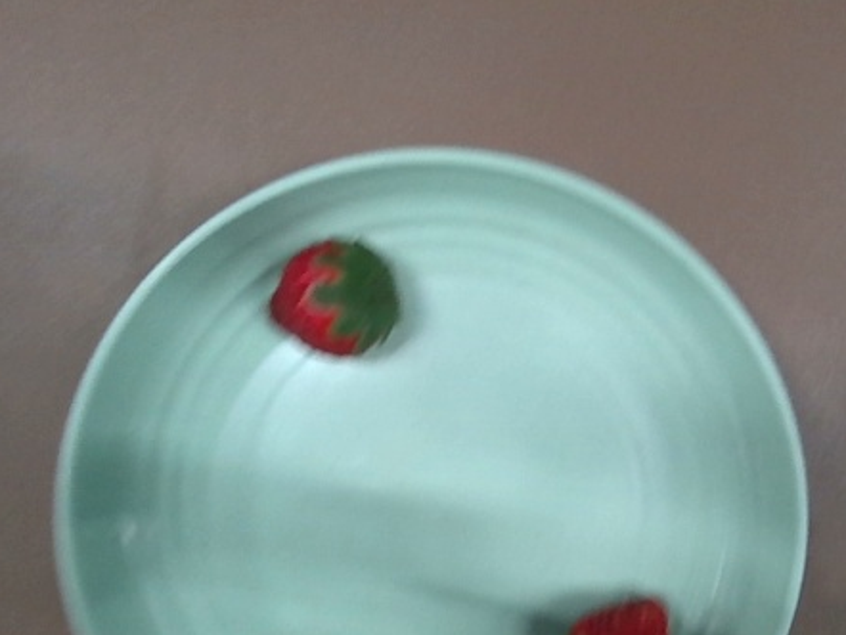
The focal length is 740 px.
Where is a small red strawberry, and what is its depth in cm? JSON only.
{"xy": [333, 299], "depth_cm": 18.4}
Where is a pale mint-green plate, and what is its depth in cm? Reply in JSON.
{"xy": [393, 523], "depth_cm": 21.9}
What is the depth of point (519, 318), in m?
0.212
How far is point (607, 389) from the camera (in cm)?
21.5
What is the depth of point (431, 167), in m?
0.187
